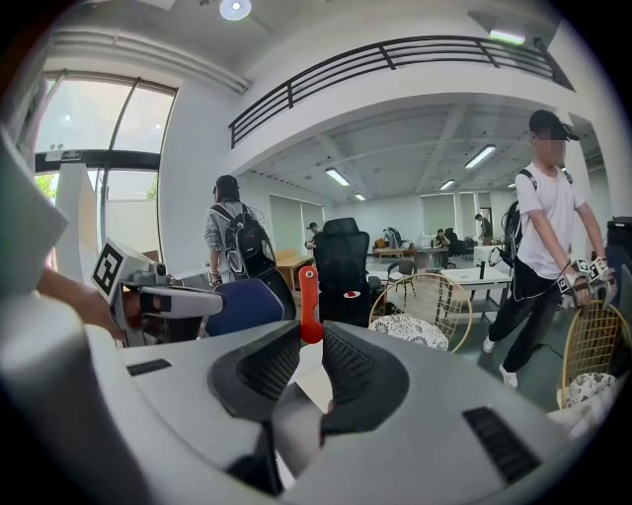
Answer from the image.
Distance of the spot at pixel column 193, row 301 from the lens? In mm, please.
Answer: about 143 mm
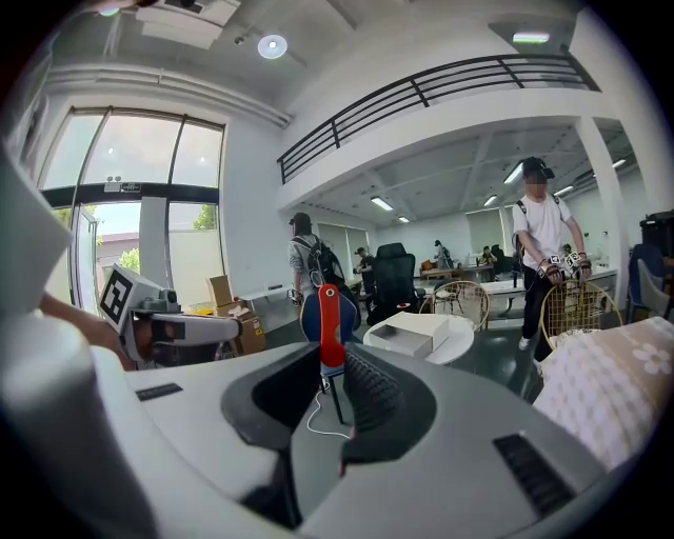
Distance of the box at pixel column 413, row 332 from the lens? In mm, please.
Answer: about 579 mm
